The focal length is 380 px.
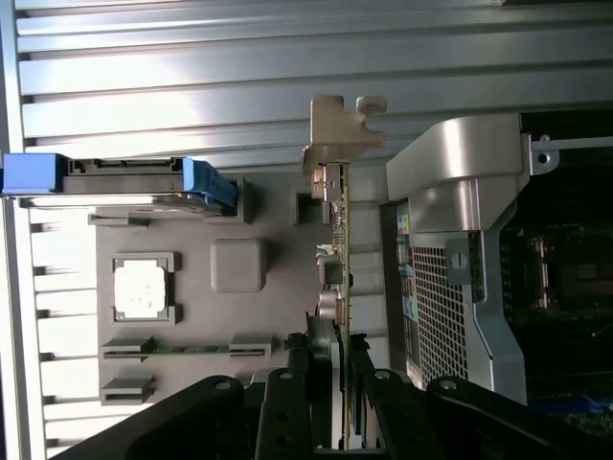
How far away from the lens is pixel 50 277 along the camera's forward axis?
348 mm

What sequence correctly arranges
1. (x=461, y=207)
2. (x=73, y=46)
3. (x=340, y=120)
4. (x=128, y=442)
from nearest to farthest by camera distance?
1. (x=128, y=442)
2. (x=340, y=120)
3. (x=461, y=207)
4. (x=73, y=46)

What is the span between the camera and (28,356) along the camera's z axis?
0.346 metres

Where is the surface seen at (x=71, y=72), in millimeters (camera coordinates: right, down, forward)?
(-220, -153, 351)

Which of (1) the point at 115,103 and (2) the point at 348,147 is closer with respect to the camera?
(2) the point at 348,147

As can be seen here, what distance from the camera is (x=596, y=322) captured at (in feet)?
1.089

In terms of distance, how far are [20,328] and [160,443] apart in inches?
14.03

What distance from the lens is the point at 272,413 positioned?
0.086 m

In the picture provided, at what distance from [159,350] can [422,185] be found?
0.858 feet

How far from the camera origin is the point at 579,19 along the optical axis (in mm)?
359

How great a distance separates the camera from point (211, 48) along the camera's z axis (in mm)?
352

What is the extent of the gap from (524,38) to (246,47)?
0.265 m

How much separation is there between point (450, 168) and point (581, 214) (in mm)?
228

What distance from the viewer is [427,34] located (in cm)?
35.5

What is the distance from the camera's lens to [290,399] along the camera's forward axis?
9.4 centimetres

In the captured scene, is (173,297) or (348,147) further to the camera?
(173,297)

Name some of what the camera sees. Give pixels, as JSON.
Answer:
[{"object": "gpu", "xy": [345, 241]}]

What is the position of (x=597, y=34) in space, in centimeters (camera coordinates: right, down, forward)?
(27.9, -19.1, 35.8)
